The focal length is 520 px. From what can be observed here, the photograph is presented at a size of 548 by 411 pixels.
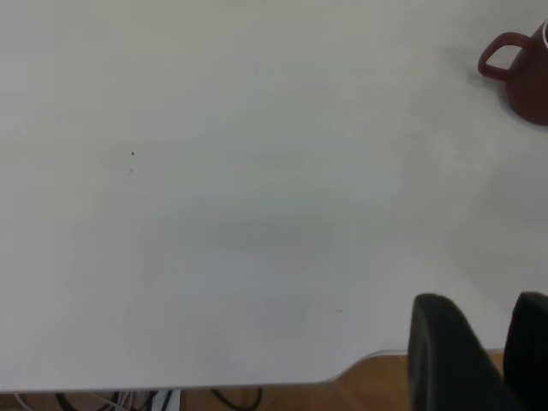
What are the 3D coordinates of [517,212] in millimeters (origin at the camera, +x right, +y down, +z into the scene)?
(235, 1, 523)

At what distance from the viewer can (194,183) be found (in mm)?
545

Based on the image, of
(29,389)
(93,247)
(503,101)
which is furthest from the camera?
(503,101)

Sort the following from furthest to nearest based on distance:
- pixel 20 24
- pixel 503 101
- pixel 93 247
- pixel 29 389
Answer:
pixel 20 24, pixel 503 101, pixel 93 247, pixel 29 389

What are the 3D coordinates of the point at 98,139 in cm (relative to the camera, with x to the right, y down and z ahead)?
(-19.6, -7.8, 57.0)

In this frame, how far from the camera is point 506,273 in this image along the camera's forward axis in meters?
0.496

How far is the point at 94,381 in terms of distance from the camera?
0.460 metres

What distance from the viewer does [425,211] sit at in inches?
20.71

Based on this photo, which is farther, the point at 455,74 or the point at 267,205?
the point at 455,74

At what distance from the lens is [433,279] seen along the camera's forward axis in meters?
0.494

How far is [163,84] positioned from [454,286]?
38.2 centimetres

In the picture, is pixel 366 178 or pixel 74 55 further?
pixel 74 55

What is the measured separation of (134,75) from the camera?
0.609 metres

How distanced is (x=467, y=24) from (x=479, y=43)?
3.2 centimetres

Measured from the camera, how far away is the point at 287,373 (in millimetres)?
459

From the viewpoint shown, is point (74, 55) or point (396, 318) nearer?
point (396, 318)

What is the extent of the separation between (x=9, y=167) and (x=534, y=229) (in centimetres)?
53.7

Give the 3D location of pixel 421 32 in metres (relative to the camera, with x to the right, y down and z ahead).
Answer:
(0.169, -0.215, 0.631)

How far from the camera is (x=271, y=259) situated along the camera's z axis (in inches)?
19.93

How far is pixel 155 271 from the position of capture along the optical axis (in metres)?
0.503

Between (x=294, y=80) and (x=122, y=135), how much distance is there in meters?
0.202

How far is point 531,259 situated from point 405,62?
262mm

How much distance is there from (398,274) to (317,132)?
0.585 feet
